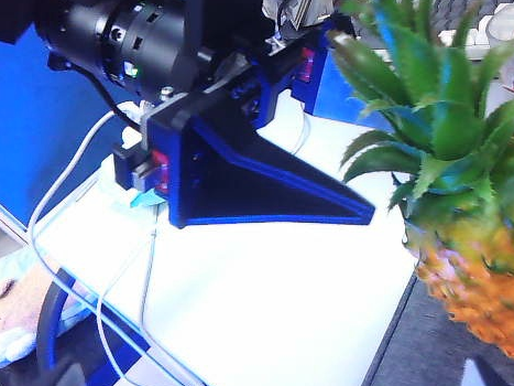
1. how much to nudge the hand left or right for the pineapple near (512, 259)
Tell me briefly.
Roughly 3.6 inches right for the pineapple near (512, 259).
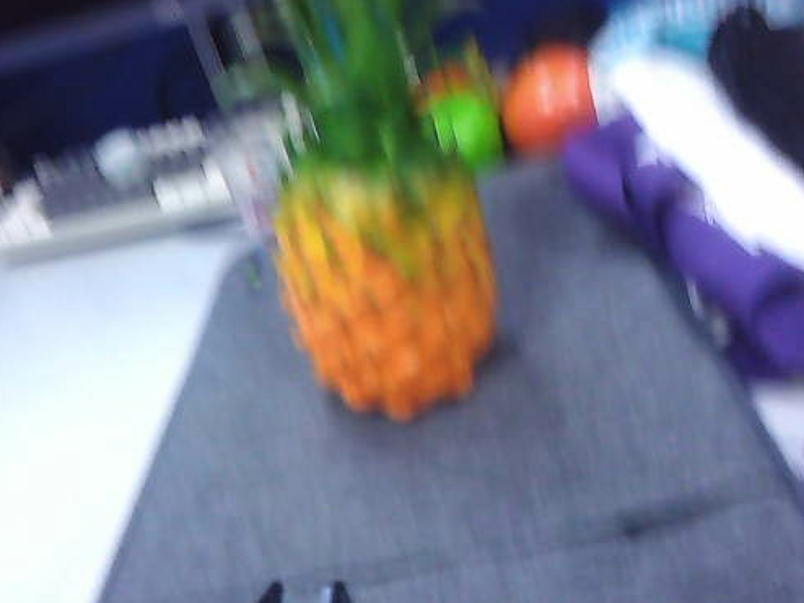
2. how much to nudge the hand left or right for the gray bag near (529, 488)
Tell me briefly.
Roughly 2.7 inches right for the gray bag near (529, 488).
